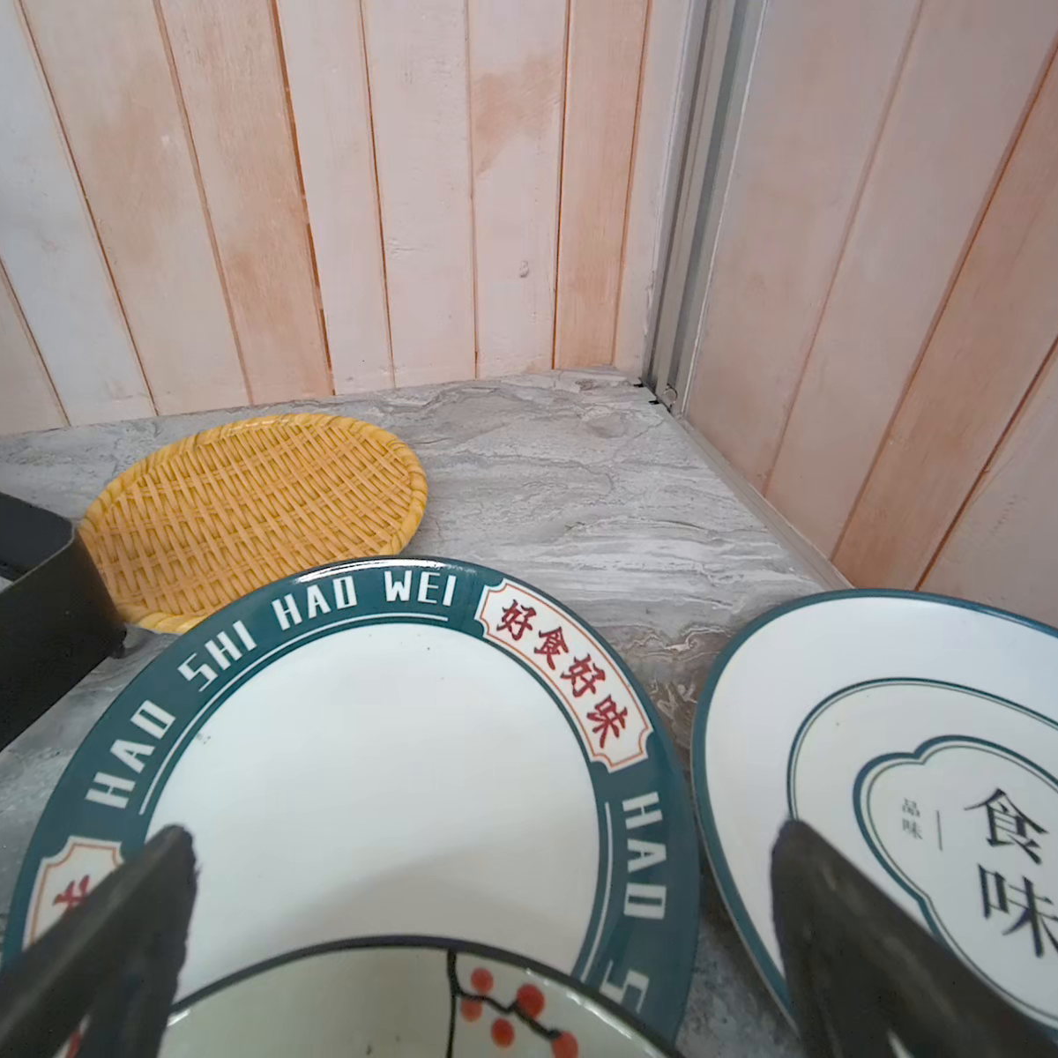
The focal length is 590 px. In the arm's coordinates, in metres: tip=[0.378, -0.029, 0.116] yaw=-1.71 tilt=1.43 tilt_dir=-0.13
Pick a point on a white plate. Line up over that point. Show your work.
White plate: pixel (406, 755)
Where the gripper would land: (482, 1007)
Error right in the image ≈ -0.030 m
Error up in the image ≈ 0.090 m
Image right, in the arm's axes = (cos(yaw), sin(yaw)) = (cos(-1.71), sin(-1.71)) = (-0.139, -0.990)
Image up, in the arm's axes = (-sin(yaw), cos(yaw)) = (0.990, -0.139)
Move = error right × image right + error up × image up = -0.030 × (-0.139, -0.990) + 0.090 × (0.990, -0.139) = (0.093, 0.017) m
Goal = tip + move = (0.378, -0.029) + (0.093, 0.017) = (0.471, -0.012) m
Distance to move = √(0.093² + 0.017²) = 0.095 m
Already lined up (within 0.02 m)? 0.095 ≥ 0.02, so no
